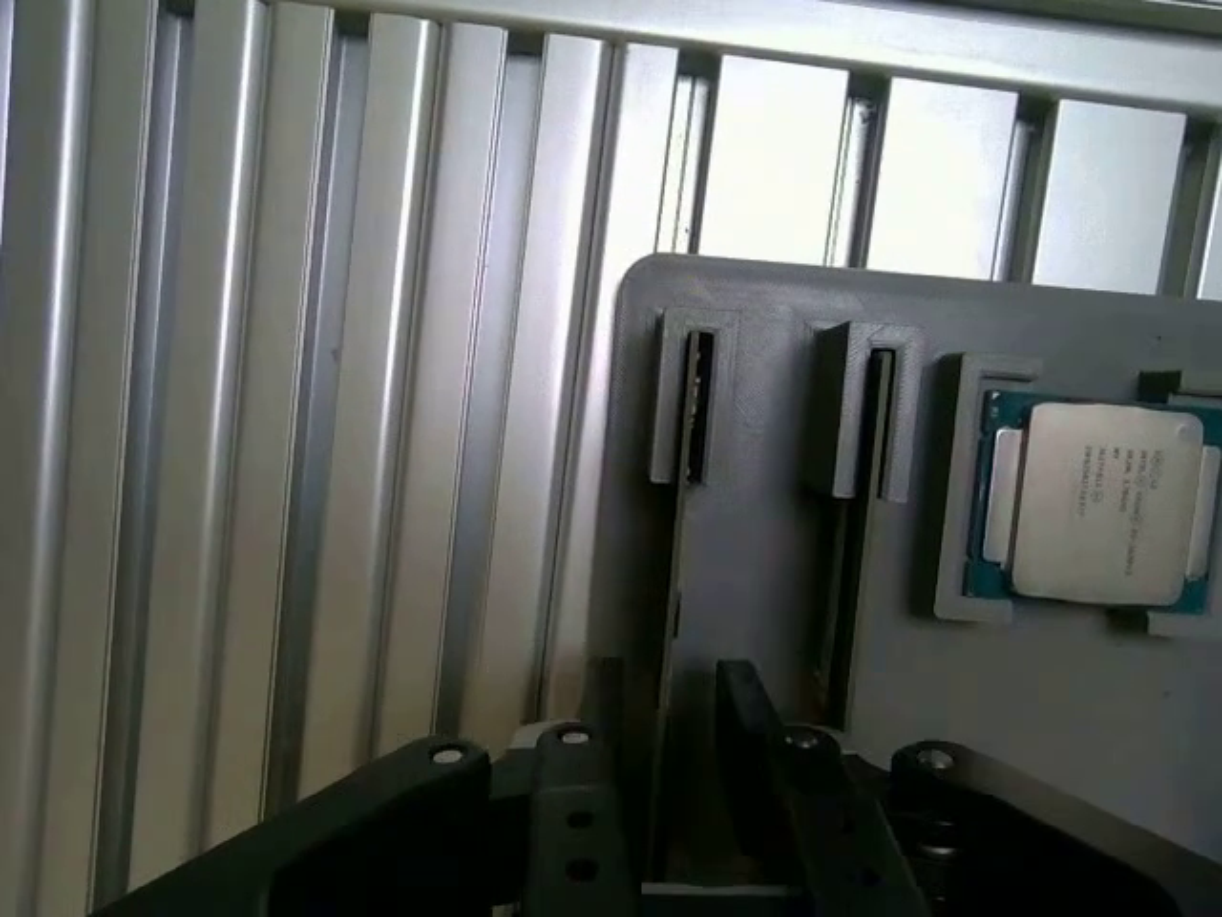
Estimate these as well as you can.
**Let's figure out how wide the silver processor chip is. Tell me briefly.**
Looks like 0.038 metres.

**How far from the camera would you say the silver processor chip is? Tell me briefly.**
Somewhere near 0.157 metres.

